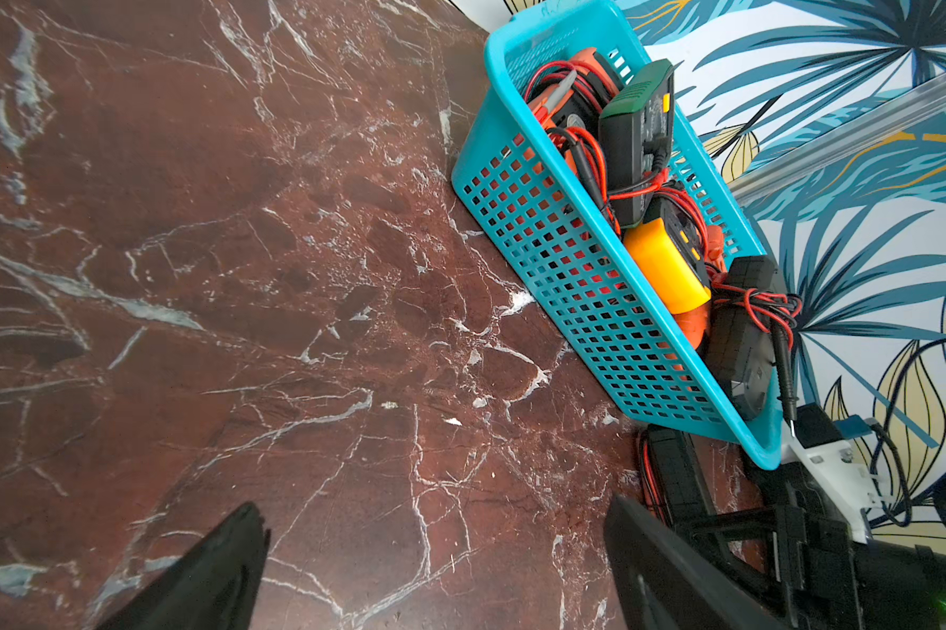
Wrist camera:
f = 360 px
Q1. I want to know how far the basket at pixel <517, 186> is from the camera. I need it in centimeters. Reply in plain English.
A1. 25.2 cm from the camera.

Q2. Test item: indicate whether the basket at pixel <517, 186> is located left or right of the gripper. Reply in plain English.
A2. Hmm, right.

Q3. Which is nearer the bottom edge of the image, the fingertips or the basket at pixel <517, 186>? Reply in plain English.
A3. The fingertips are closer to the bottom edge than the basket at pixel <517, 186>.

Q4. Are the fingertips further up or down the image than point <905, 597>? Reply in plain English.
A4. In the image, the fingertips appear further up.

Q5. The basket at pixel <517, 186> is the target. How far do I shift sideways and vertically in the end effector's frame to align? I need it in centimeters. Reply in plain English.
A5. It's 5.7 cm right and 4.9 cm up.

